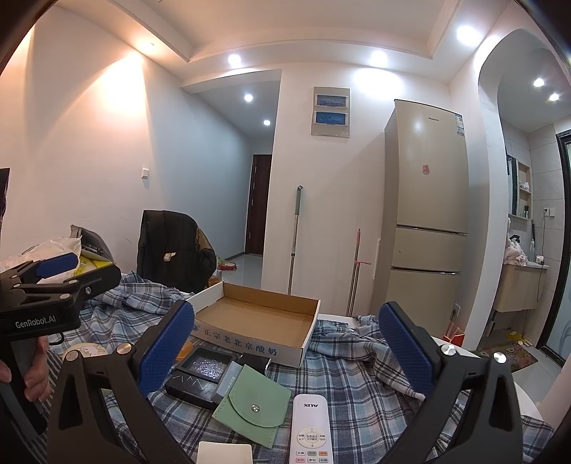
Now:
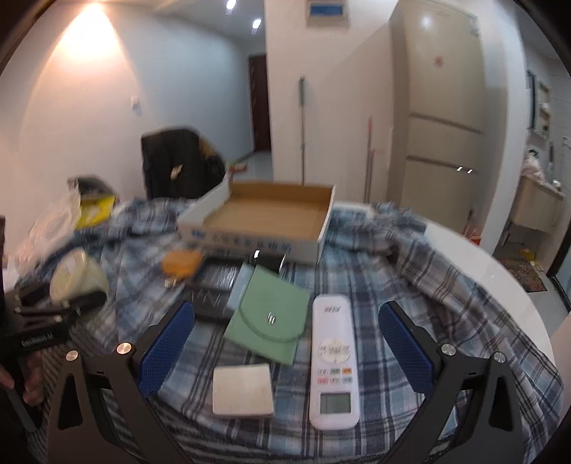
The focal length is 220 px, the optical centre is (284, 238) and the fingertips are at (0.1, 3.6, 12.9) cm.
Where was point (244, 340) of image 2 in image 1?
[229, 422]
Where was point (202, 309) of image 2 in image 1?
[190, 390]
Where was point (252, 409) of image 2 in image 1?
out of view
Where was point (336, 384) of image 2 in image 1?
[313, 463]
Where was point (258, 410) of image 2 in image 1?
out of view
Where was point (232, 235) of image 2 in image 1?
[223, 332]
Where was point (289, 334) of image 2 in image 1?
[270, 423]
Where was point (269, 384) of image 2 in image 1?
[250, 459]
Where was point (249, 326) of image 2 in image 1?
[235, 411]
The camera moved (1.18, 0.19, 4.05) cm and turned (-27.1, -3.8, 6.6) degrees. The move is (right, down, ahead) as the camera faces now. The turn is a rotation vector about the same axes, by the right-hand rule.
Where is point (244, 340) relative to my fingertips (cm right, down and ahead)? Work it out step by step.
Match in image 1: (229, 422)
Lens distortion: too large to triangulate
Depth by eye ≈ 17.9 cm
Right of the camera ≈ -3.5 cm
Down from the camera ≈ 9.1 cm
From the fingertips = (right, down, depth) - fingertips = (-3.5, 9.1, 17.9) - (0.1, 3.6, 12.9) = (-3.6, 5.5, 5.0) cm
Between the fingers? no
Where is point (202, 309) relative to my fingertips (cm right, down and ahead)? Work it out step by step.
Match in image 1: (190, 390)
Lens distortion: too large to triangulate
Depth by eye ≈ 21.8 cm
Right of the camera ≈ -9.0 cm
Down from the camera ≈ 7.7 cm
From the fingertips = (right, down, depth) - fingertips = (-9.0, 7.7, 21.8) - (0.1, 3.6, 12.9) = (-9.1, 4.1, 8.9) cm
Between the fingers? no
